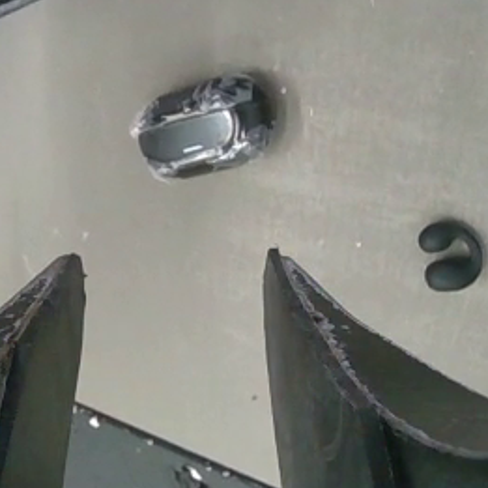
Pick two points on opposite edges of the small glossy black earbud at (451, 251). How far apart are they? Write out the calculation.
Actual size ≈ 2.7 cm
Opposite edges: (446, 219), (458, 289)
Size in the image = √((458 - 446)² + (289 - 219)²) = 71 px
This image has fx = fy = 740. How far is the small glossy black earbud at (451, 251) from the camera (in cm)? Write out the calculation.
Distance from the camera = focal length × actual size / size in the image = 740 × 2.7 / 71 = 28.1 cm
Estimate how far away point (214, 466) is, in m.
0.372
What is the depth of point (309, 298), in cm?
11.6
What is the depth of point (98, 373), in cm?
40.8
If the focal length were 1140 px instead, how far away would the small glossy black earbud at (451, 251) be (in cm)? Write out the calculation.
Distance from the camera = focal length × actual size / size in the image = 1140 × 2.7 / 71 = 43.4 cm
